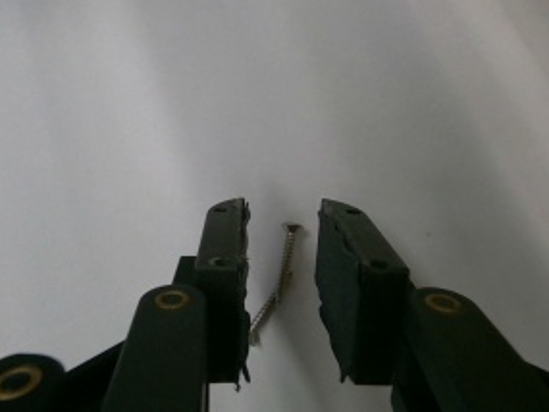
In this photo, does pixel (64, 245) lie less than 0.057 m from the point the shot was taken from?

no

Give me the range from the camera to the screw near (287, 253). I need it in m.

0.137 m

So how far is pixel (447, 37) from the screw near (287, 253)? I need it in m.

0.098 m

